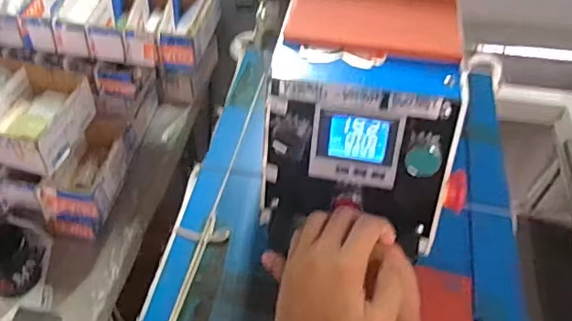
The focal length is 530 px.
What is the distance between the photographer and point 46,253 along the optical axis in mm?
899

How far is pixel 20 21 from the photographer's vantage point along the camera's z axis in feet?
2.681

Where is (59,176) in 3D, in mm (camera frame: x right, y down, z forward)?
(-392, 25, 884)

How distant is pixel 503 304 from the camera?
24.82 inches

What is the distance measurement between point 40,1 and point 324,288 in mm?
749

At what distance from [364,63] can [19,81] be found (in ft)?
2.201

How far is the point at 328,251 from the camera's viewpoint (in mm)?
426

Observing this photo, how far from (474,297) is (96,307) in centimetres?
55.8

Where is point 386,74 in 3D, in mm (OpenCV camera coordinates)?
(81, -73, 442)

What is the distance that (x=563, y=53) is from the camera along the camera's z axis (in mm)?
1031

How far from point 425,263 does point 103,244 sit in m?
0.537

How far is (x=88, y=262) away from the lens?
2.915 feet

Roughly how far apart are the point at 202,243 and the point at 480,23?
0.735m

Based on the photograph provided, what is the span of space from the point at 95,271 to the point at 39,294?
9.2cm

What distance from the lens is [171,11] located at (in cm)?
86.5

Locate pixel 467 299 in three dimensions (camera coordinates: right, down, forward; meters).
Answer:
(0.192, 0.145, 0.622)

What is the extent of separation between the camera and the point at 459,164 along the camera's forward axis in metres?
0.749

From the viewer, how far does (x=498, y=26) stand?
1.067 meters
